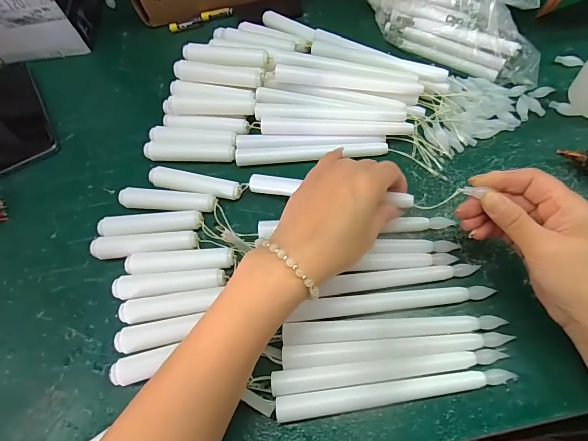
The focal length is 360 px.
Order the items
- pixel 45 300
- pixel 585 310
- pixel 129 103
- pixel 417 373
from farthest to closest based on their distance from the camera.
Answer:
1. pixel 129 103
2. pixel 45 300
3. pixel 417 373
4. pixel 585 310

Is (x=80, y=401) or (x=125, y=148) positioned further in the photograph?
(x=125, y=148)

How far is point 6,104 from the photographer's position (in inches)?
20.66

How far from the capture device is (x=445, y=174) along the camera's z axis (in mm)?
339

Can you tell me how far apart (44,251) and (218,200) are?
16.7 centimetres

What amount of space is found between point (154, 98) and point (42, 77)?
0.136m

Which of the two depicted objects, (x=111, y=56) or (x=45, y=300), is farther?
(x=111, y=56)

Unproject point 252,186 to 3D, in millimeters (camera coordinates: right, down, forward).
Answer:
(-38, -32, 348)

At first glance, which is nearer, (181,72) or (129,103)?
(181,72)

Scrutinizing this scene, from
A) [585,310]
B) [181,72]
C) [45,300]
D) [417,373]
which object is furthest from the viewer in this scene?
[181,72]

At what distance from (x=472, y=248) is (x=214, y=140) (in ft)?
0.870

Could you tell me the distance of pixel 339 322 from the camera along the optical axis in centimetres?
29.1

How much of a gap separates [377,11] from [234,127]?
0.233 m

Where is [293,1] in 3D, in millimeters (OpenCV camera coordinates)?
(1, -285, 476)

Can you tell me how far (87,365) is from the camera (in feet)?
1.007

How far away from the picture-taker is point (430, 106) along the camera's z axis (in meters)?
0.368

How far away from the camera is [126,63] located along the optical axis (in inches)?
18.12

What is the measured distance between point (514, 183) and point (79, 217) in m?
0.383

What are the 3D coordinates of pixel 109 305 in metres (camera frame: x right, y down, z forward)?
(-0.155, 0.072, 0.324)

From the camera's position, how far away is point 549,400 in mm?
247

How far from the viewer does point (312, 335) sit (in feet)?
0.932

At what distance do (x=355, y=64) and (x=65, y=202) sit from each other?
12.59 inches

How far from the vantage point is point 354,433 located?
0.257m
